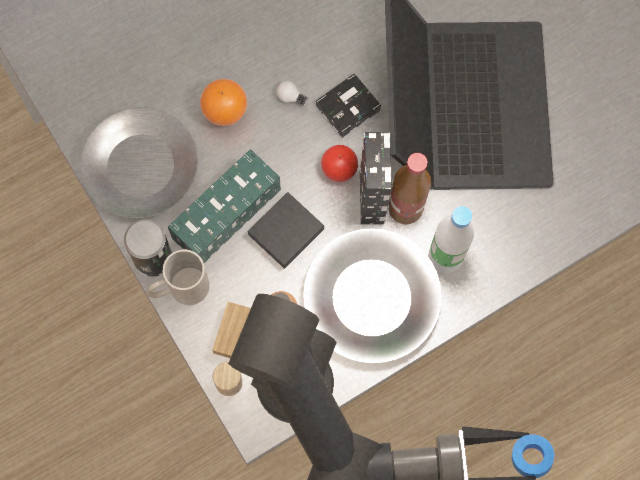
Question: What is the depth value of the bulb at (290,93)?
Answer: 2.14 m

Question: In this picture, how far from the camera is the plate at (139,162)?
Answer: 2.14 m

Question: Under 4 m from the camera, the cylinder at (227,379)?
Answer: yes

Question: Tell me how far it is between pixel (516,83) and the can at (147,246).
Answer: 0.71 m

